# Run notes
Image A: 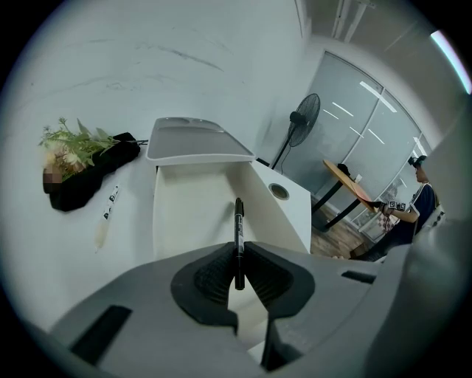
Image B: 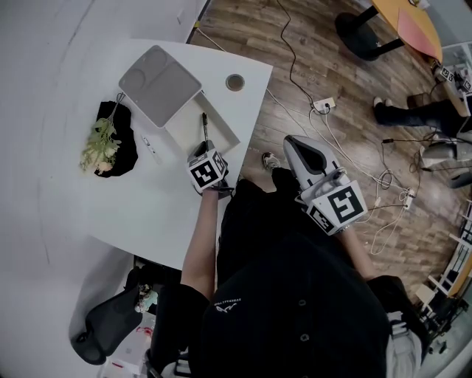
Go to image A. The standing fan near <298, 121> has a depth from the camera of 50.6 in.
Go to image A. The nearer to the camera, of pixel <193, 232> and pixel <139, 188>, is pixel <193, 232>.
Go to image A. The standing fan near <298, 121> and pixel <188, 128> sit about 63.4 in from each other.
